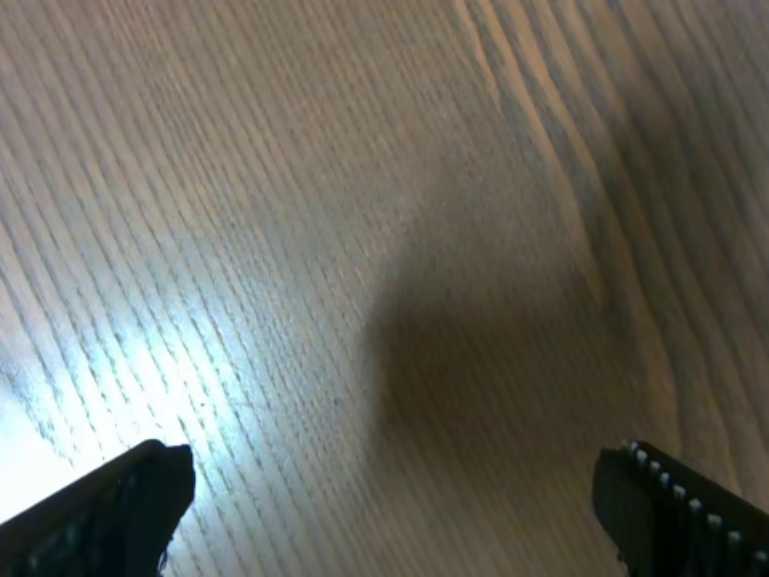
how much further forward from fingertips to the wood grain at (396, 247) That'd be 0.095 meters.
